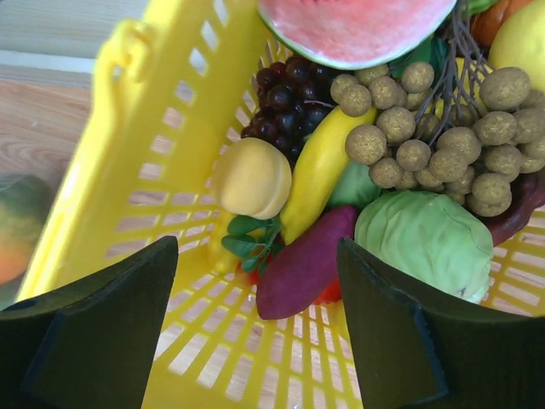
> Which way, left or right in the camera's view, would the yellow banana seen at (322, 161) move if kicked on the side turned toward the green cabbage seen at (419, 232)?
[1] left
[2] right
[1] left
> From the camera's view, to catch the yellow banana before it topples sideways into the green cabbage, put the support on its left or right side?
[1] right
[2] left
[1] right
> Trimming the picture strip by strip from its top, does the green cabbage survive longer than the yellow banana?
[1] yes
[2] no
[1] yes
